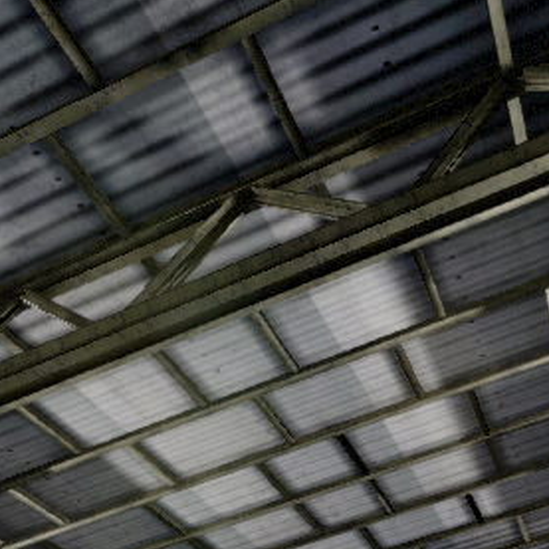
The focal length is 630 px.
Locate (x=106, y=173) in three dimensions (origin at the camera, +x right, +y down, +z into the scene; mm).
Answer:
(-1108, -633, 4651)

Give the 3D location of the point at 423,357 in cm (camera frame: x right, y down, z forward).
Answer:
(143, 81, 586)

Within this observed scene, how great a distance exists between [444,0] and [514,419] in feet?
14.2

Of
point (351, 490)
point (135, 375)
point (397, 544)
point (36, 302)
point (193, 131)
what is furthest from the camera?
point (397, 544)

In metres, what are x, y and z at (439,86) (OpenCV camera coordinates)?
(1.11, -1.20, 4.35)

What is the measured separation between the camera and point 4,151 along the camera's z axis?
176 inches

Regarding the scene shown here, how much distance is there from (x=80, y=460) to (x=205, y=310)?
3403 mm

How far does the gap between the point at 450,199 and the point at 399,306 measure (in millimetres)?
2108

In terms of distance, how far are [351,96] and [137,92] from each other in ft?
4.44

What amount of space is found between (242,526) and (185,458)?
5.06ft

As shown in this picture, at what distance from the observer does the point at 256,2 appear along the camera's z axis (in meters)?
4.04

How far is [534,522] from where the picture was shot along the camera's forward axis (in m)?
7.89

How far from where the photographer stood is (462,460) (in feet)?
22.7

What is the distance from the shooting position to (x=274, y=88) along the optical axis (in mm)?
4259

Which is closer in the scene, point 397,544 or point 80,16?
point 80,16

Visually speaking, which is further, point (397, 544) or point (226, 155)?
point (397, 544)

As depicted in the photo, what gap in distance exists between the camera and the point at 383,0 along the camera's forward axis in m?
4.04

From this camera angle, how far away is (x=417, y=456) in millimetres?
6750

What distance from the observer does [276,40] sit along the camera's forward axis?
416 centimetres

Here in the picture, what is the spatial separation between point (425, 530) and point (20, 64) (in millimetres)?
6799

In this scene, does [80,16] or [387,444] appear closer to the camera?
[80,16]

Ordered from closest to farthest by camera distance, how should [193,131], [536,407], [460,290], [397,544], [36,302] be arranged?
[193,131] → [36,302] → [460,290] → [536,407] → [397,544]

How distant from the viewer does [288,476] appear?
691cm
